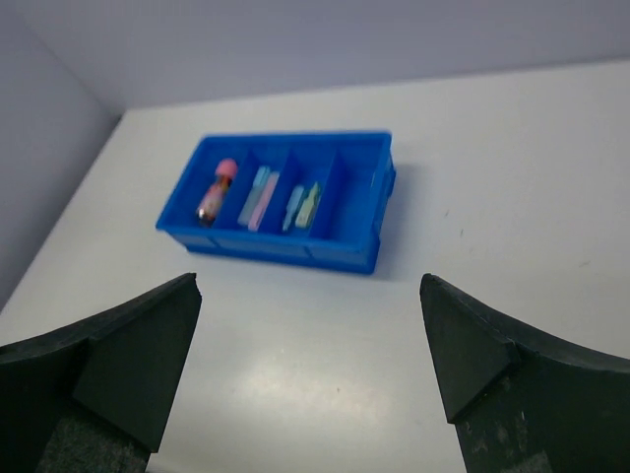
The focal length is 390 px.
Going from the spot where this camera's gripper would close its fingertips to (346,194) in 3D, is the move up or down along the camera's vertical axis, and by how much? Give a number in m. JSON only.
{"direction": "up", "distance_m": 0.082}

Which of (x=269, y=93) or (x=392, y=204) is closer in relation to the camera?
(x=392, y=204)

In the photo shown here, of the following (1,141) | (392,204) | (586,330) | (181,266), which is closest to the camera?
(586,330)

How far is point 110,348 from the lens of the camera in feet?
0.290

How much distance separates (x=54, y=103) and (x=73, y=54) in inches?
4.68

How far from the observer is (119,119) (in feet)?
3.352

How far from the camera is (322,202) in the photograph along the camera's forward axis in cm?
57.2

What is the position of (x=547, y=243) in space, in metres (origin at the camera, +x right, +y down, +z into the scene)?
(0.286, 0.013, 0.490)

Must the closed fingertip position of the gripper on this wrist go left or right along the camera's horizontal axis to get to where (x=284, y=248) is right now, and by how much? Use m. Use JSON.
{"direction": "left", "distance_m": 0.048}

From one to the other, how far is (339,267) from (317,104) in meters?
0.375

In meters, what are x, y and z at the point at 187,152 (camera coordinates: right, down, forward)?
(-0.288, -0.172, 0.814)

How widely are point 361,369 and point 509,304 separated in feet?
0.645

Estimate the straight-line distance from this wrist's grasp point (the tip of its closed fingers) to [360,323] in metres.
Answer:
0.380

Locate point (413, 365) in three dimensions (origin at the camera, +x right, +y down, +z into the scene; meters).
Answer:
(0.109, 0.158, 0.465)

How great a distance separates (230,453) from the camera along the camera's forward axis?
477 millimetres

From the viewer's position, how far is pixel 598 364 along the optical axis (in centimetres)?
6.6

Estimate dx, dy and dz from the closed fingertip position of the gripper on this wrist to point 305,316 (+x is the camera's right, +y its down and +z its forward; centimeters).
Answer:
(-1.9, 9.7, 39.2)

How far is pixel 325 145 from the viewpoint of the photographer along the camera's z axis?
607 millimetres

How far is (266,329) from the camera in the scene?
549mm

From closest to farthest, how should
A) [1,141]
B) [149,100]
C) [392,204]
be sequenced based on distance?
1. [392,204]
2. [1,141]
3. [149,100]

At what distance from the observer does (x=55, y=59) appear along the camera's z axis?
34.36 inches

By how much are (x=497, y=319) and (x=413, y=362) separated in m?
0.399

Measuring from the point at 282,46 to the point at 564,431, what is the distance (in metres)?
0.770

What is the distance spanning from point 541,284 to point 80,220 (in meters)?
0.857

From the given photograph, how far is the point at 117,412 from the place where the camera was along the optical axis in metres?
0.091
